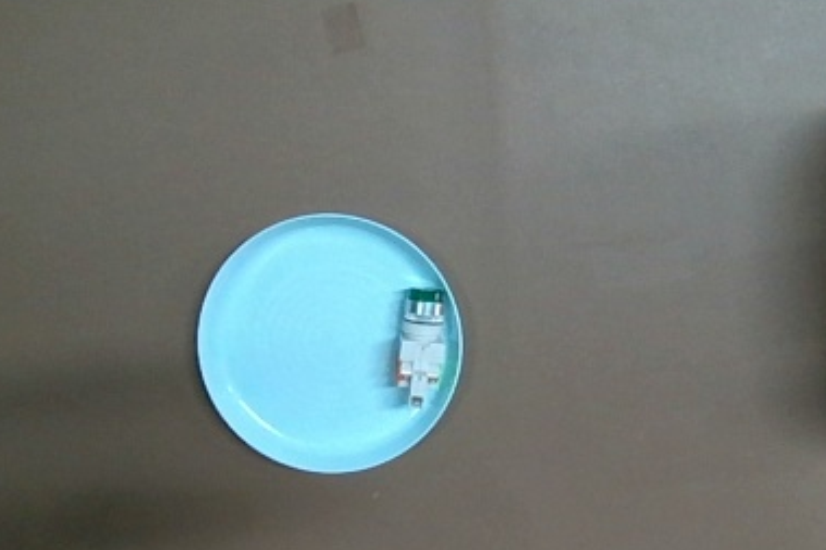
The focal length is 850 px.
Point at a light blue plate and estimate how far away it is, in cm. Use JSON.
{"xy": [303, 305], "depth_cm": 59.1}
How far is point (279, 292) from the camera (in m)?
0.589
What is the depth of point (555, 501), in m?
0.628
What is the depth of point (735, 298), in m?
0.599
